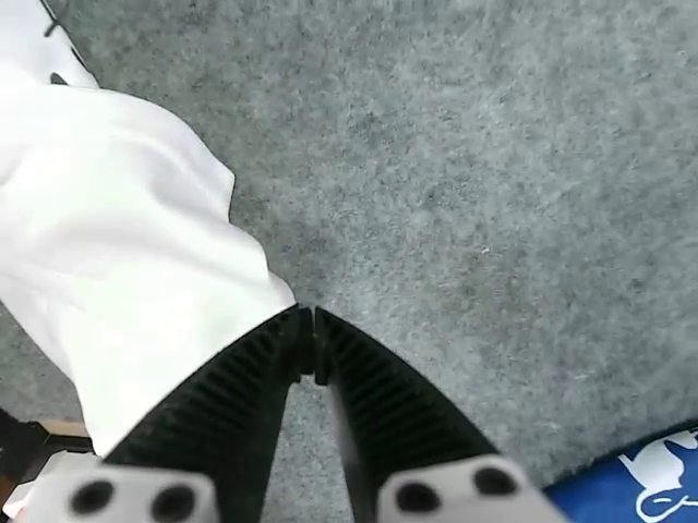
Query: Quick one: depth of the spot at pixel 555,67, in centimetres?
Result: 18 centimeters
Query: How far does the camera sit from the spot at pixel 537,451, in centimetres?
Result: 26 centimeters
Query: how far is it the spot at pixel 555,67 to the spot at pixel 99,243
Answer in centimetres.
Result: 17 centimeters
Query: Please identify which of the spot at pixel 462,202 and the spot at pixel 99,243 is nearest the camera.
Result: The spot at pixel 99,243
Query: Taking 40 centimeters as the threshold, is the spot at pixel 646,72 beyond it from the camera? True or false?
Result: False
